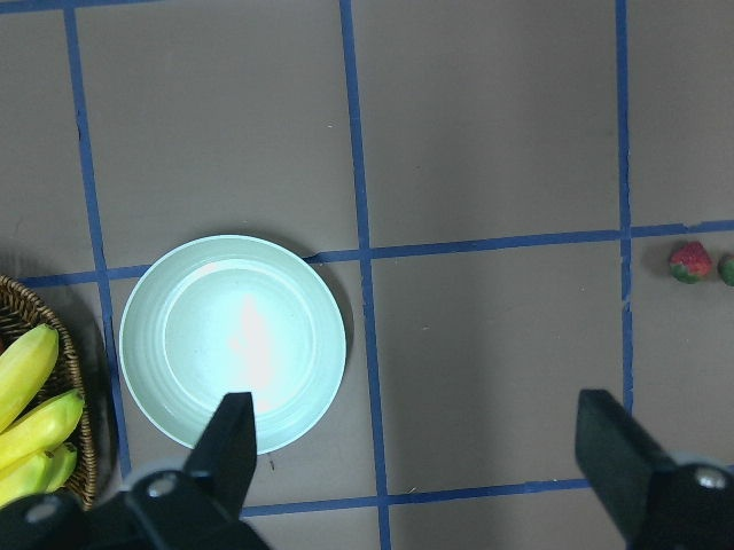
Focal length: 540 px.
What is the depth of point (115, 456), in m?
0.50
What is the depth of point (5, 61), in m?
0.46
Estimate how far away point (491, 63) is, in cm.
47.0
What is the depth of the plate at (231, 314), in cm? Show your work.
Actual size ≈ 19.4 cm
Opposite edges: (121, 333), (344, 352)
Size in pixels = √((344 − 121)² + (352 − 333)²) = 224 px
Distance = focal length × actual size / size in pixels = 540 × 19.4 / 224 = 46.8 cm
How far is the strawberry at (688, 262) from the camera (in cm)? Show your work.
Actual size ≈ 3.3 cm
Opposite edges: (680, 248), (699, 280)
Size in pixels = √((699 − 680)² + (280 − 248)²) = 37 px
Distance = focal length × actual size / size in pixels = 540 × 3.3 / 37 = 48.2 cm
